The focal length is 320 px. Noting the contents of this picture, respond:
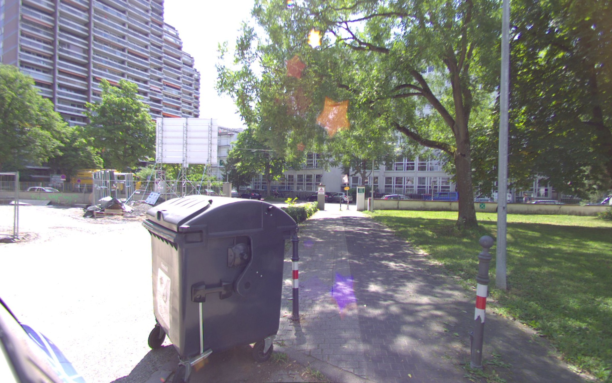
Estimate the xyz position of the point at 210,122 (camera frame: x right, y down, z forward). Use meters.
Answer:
(-7.12, -5.16, 24.89)

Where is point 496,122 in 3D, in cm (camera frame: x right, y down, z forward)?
(920, -312, 1496)

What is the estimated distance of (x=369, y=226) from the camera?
12.2m

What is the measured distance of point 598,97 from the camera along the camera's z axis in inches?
428

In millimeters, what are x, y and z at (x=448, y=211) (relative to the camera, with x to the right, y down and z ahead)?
(10636, 1487, 22936)

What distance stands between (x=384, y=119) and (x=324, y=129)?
4.28 meters

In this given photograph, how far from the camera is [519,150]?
13100mm

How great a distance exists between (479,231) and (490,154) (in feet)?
15.6

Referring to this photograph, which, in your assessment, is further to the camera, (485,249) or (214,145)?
(214,145)

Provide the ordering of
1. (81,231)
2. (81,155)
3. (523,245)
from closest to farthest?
1. (523,245)
2. (81,231)
3. (81,155)

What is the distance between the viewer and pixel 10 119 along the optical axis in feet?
98.8

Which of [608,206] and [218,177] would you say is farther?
[218,177]

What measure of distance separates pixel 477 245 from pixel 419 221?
6.39 m

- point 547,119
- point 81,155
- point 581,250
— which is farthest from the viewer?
point 81,155

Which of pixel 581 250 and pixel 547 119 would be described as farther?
pixel 547 119

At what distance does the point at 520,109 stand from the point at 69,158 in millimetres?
53642

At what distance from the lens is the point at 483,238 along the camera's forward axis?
9175 mm

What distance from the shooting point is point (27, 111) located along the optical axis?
32165 millimetres

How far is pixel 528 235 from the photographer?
31.0ft

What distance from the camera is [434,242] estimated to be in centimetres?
814

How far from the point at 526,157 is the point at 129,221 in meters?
18.1

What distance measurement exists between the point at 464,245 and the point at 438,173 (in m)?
46.7

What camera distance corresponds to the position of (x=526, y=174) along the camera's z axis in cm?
1363
